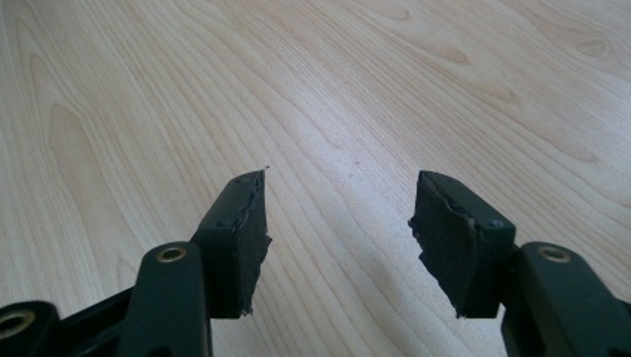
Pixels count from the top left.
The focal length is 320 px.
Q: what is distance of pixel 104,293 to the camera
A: 162 millimetres
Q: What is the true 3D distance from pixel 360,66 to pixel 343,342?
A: 153 millimetres
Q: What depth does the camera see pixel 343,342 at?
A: 140 millimetres
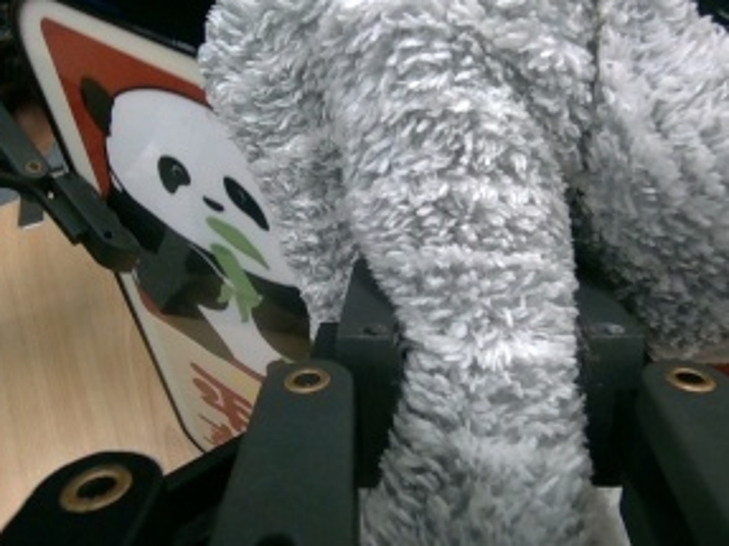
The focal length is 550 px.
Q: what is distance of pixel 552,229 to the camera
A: 77 millimetres
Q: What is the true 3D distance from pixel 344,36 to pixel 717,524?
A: 74 millimetres
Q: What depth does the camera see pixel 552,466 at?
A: 71 millimetres
